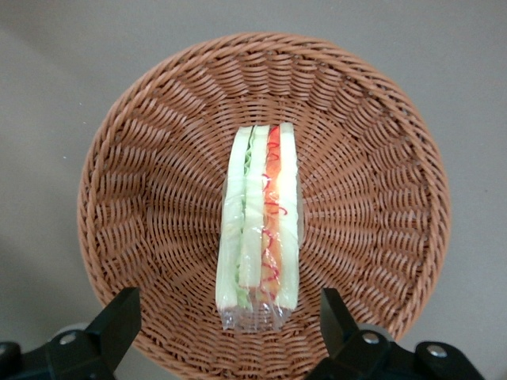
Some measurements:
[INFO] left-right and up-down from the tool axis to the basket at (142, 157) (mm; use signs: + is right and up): (-85, +66)
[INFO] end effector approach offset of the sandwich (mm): 31
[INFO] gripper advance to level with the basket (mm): 116
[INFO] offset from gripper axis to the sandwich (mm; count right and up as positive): (+15, +30)
